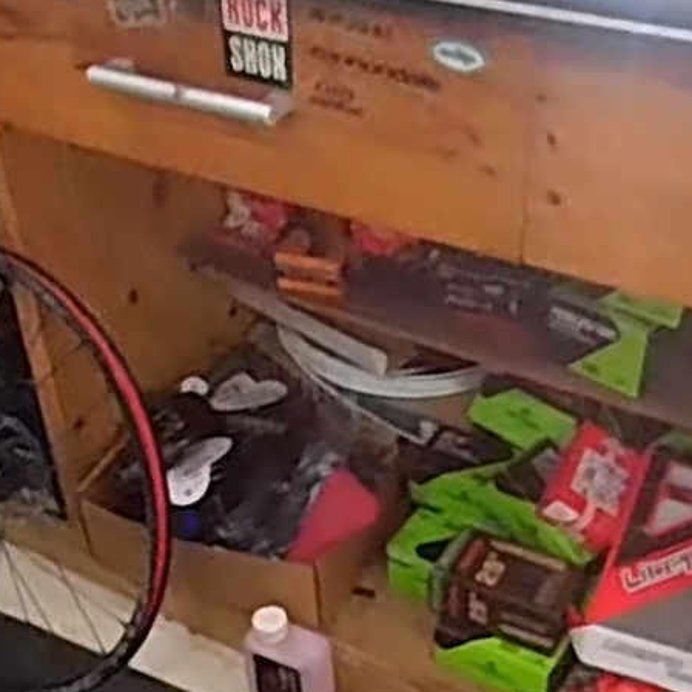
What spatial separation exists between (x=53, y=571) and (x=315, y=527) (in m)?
0.333

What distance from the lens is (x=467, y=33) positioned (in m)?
0.835

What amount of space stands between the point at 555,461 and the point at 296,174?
479 millimetres

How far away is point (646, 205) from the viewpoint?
2.751 feet

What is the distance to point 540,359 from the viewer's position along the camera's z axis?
4.165 ft

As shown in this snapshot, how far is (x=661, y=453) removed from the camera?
4.236ft

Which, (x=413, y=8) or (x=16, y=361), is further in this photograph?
(x=16, y=361)

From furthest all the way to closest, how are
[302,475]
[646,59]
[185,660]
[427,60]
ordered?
[185,660] > [302,475] > [427,60] > [646,59]

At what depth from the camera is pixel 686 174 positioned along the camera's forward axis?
0.810 metres

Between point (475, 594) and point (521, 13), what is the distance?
628mm

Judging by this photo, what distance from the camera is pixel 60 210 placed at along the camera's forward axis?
4.367ft

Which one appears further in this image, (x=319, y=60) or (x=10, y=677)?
(x=10, y=677)

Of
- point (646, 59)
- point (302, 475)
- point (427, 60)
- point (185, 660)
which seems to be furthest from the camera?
point (185, 660)

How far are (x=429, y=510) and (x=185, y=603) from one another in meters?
0.334

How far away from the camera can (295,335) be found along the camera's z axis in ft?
5.093

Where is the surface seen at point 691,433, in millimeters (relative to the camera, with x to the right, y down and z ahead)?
(365, 94, 1295)

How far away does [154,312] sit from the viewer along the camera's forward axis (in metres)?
1.474

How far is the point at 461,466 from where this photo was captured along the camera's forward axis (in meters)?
1.369

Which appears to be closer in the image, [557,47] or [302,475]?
[557,47]

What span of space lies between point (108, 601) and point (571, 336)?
0.601m

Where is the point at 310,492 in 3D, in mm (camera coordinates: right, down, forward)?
(-37, 152, 1249)

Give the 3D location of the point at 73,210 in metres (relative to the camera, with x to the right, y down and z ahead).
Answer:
(-0.300, -0.148, 1.348)

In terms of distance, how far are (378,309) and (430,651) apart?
0.396 m
